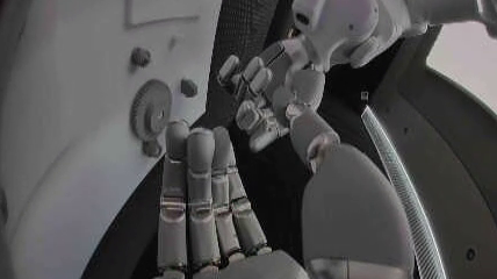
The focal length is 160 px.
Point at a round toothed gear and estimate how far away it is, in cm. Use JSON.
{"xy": [151, 107], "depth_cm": 13.6}
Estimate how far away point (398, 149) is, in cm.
158.4
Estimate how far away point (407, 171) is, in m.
1.389
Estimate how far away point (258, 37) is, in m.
0.468
